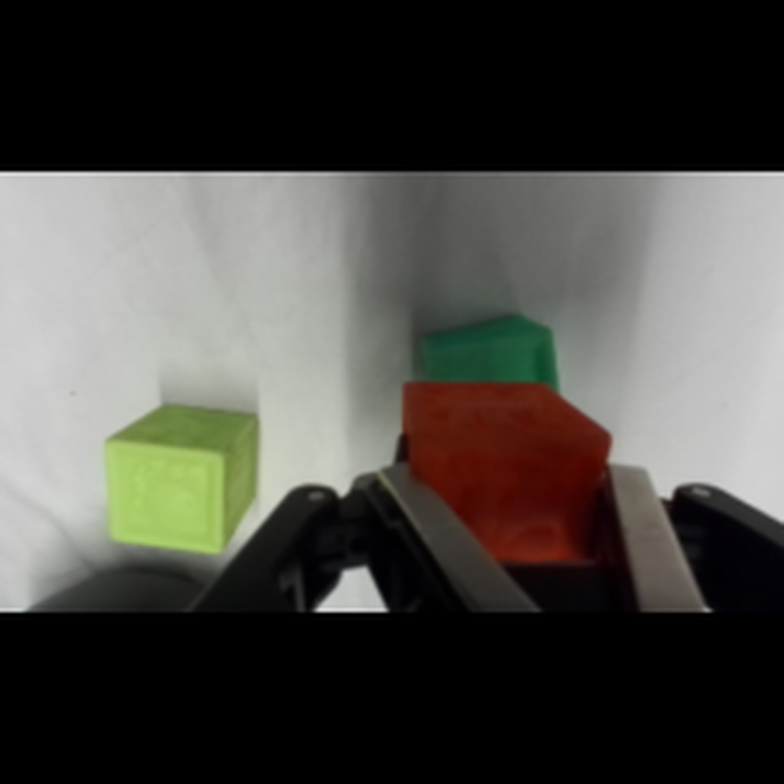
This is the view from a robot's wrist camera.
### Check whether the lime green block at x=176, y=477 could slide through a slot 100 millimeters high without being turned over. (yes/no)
yes

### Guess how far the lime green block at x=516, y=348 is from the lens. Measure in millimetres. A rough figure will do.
179 millimeters

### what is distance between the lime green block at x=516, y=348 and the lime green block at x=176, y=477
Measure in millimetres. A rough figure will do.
166 millimeters

